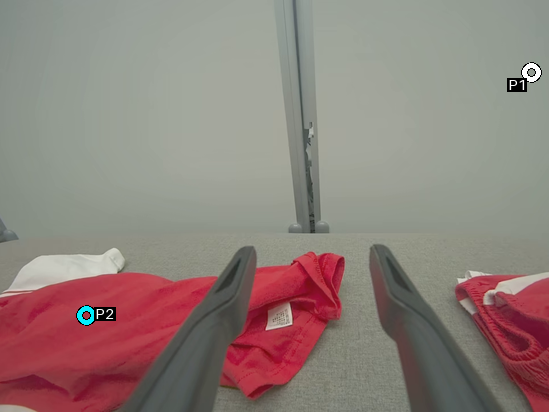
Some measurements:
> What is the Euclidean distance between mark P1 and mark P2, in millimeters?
around 832 mm
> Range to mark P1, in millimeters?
around 524 mm
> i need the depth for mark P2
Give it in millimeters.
around 273 mm
